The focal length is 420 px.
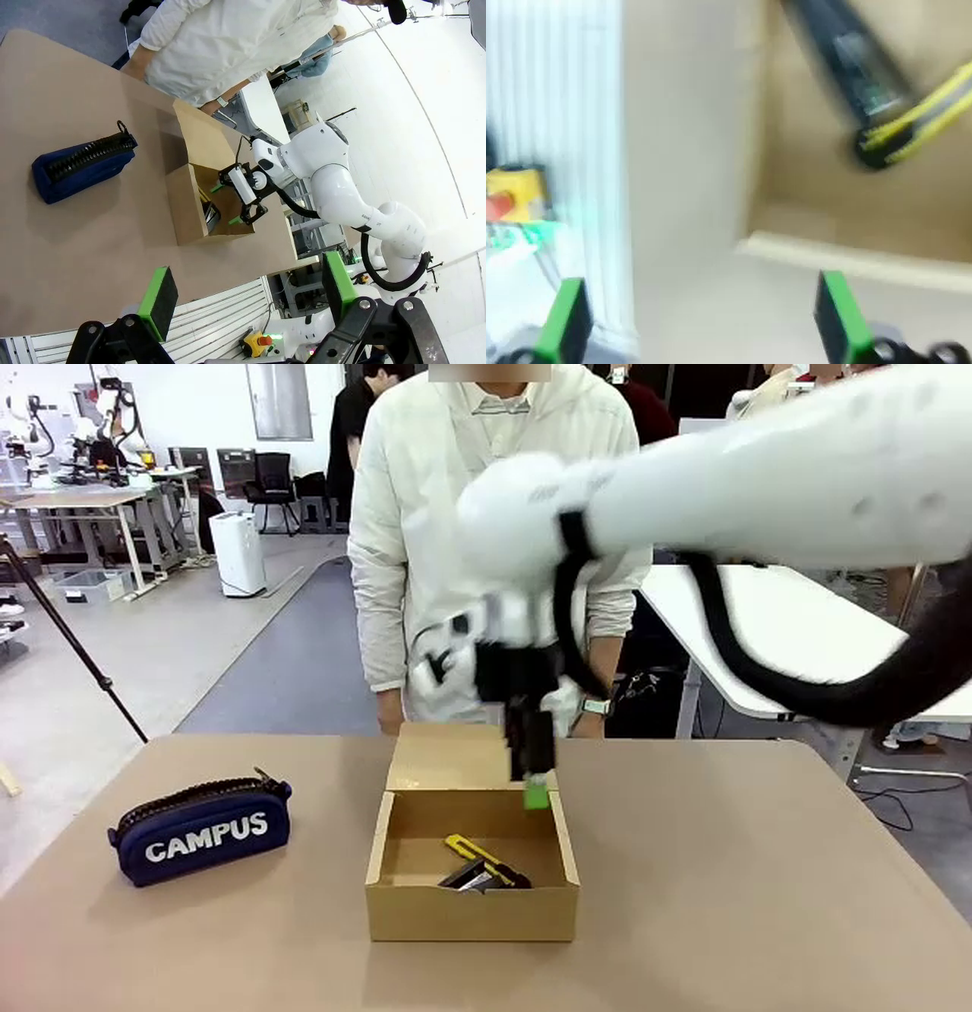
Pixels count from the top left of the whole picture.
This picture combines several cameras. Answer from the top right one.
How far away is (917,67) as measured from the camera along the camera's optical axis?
0.28 m

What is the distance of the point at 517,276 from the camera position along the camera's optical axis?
0.59m

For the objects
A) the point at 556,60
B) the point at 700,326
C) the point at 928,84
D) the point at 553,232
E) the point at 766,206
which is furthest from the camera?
the point at 553,232

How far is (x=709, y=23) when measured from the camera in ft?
1.03

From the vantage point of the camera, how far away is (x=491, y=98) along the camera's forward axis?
1.903 feet

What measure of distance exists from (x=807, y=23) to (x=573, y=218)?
1.558 ft

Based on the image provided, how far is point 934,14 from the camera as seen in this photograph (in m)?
0.26

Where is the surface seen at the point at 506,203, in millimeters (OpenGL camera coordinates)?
(-311, -32, -540)

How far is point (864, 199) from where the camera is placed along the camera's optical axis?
33.0 cm

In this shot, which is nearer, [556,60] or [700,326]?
[700,326]

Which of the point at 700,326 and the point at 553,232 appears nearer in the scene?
the point at 700,326

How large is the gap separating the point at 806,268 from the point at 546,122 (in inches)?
16.27

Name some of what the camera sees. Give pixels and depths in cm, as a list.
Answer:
- box wall [873, 261]: 25.6 cm
- stapler [843, 62]: 27.2 cm

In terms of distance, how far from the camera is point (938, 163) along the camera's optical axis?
303 mm

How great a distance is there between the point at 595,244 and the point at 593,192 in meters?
0.09

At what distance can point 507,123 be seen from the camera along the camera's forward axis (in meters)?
0.59

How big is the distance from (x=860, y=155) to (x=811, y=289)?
0.453 feet

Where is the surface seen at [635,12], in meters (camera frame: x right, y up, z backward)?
(-0.077, 0.142, -0.329)
